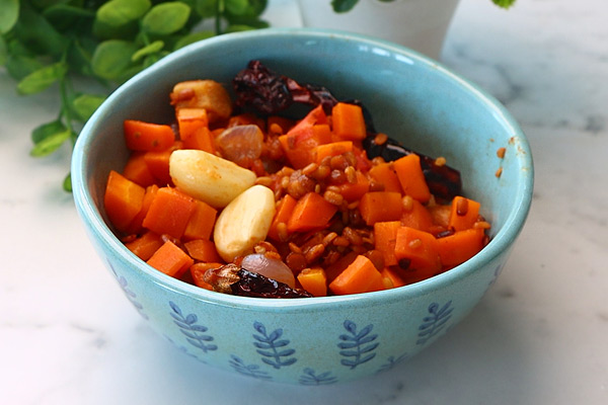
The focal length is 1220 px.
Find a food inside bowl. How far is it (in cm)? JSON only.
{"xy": [287, 194], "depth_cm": 39.0}
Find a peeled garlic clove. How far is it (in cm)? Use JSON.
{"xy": [209, 176], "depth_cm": 38.8}
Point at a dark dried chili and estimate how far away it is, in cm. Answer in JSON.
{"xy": [293, 92], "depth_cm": 42.6}
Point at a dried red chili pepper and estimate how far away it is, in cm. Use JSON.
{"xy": [248, 284], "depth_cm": 35.1}
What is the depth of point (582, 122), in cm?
48.3
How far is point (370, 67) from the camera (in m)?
0.43
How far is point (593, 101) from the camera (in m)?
0.49
